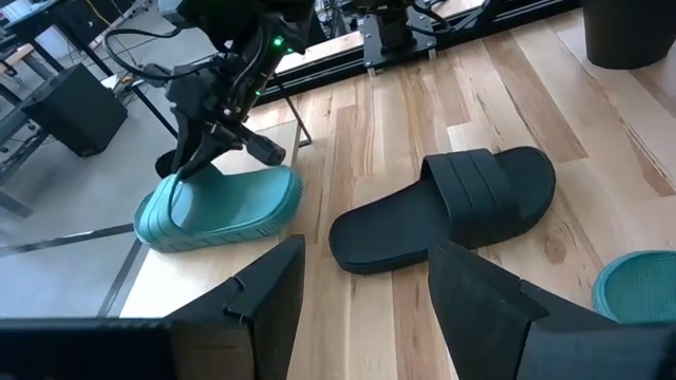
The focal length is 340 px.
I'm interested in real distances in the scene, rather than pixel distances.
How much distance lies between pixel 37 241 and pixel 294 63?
9.474 ft

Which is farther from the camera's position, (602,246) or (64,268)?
(64,268)

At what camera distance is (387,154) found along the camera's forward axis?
1.566 feet

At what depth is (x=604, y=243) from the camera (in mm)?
303

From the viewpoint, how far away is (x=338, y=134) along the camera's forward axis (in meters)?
0.545

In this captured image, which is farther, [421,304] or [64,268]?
[64,268]

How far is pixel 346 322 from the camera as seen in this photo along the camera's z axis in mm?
343

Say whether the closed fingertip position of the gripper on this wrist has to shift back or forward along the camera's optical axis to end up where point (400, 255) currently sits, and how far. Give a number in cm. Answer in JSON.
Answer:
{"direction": "forward", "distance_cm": 23.2}

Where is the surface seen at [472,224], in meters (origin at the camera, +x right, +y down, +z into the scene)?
(0.122, 0.029, 0.315)

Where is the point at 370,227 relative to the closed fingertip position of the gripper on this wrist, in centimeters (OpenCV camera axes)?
(2.2, 1.8, 26.2)

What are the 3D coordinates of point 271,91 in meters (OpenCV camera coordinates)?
(-0.138, -0.205, 0.688)

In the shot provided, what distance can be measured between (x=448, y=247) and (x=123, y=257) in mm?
2390

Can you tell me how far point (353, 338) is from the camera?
0.330 m

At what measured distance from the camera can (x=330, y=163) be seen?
20.02 inches

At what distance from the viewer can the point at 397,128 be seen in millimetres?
504

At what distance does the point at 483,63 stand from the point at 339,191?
30.7 centimetres

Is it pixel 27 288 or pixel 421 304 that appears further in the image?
pixel 27 288

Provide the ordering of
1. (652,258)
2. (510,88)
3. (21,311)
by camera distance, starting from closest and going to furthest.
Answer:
(652,258) → (510,88) → (21,311)

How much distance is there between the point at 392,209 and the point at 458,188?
7.9 centimetres

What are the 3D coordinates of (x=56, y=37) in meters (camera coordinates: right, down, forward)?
(-2.969, -1.629, 3.541)

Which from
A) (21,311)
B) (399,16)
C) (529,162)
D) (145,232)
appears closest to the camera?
(529,162)

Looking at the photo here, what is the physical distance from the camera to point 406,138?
0.484 meters

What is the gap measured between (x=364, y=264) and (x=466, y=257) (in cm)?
26.8

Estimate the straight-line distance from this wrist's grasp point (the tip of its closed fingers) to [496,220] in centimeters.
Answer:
24.6

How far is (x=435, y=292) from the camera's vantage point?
9.6cm

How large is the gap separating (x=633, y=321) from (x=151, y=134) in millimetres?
3427

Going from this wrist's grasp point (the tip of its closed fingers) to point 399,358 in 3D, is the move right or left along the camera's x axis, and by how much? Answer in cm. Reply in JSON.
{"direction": "right", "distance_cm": 4.3}
